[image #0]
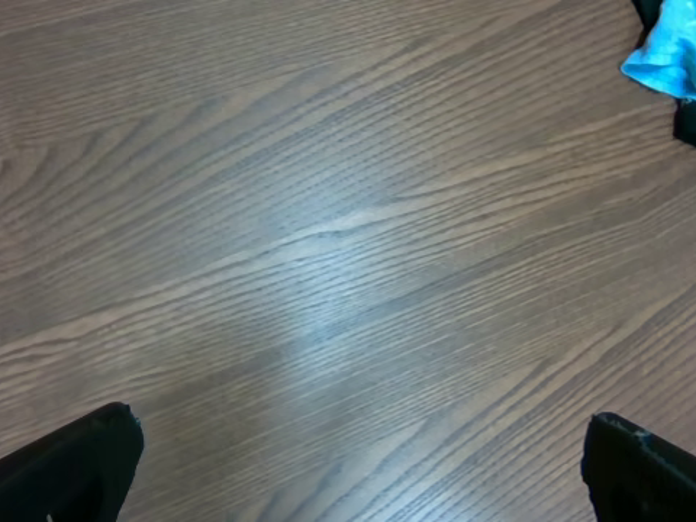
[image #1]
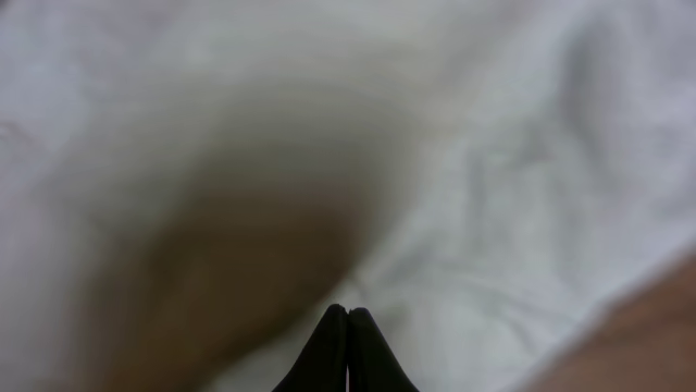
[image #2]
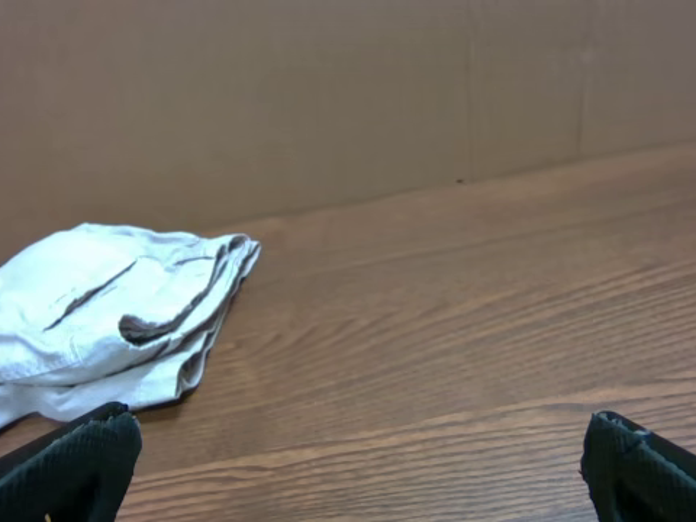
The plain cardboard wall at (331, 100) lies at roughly 0.568 m from the camera.
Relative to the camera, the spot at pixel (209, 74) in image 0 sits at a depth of 0.362 m.
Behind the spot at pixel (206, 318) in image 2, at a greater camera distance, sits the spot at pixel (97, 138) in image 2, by 0.186 m.
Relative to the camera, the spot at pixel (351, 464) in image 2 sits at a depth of 0.282 m.
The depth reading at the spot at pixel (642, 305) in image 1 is 0.186 m.
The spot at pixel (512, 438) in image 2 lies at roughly 0.277 m from the camera.
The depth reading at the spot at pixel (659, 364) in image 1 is 0.187 m.
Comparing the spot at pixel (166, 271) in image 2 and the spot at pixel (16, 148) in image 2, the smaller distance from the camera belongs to the spot at pixel (166, 271) in image 2.
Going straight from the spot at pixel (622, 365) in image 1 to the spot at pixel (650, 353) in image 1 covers 0.017 m.
